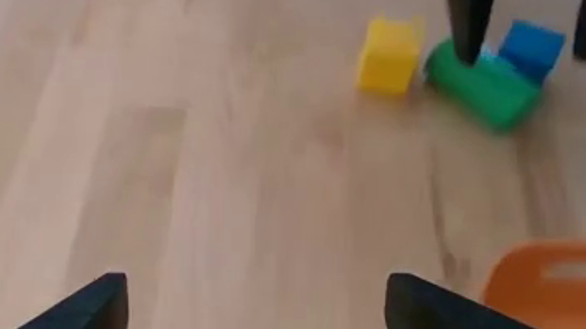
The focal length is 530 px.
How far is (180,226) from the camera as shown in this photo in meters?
0.27

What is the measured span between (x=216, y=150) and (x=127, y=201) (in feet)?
0.20

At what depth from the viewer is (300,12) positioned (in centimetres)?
38.8

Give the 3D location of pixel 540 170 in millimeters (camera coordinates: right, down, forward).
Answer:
(135, 4, 322)

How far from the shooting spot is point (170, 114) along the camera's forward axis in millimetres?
320

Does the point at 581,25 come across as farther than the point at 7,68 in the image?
No

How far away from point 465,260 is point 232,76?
0.571 ft

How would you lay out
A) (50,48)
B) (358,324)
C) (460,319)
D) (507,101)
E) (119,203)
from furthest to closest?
(50,48) → (507,101) → (119,203) → (358,324) → (460,319)

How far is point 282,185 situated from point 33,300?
0.469ft

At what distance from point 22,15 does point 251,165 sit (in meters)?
0.21

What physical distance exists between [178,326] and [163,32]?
0.21 meters

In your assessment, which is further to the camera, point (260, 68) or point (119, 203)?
point (260, 68)

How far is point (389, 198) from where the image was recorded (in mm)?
299

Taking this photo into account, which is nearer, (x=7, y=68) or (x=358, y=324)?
(x=358, y=324)

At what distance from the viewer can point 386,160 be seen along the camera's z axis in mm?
315

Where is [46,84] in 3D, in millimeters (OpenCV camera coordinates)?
(-157, -52, 325)

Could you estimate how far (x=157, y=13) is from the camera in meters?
0.37

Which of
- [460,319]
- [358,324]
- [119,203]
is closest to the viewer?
[460,319]

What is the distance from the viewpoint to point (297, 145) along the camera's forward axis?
1.034 ft

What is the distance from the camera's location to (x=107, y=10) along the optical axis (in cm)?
37.1

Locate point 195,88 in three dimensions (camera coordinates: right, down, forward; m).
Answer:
(-0.062, -0.048, 0.335)

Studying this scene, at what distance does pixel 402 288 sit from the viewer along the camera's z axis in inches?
3.99

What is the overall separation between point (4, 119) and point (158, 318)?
0.537 ft
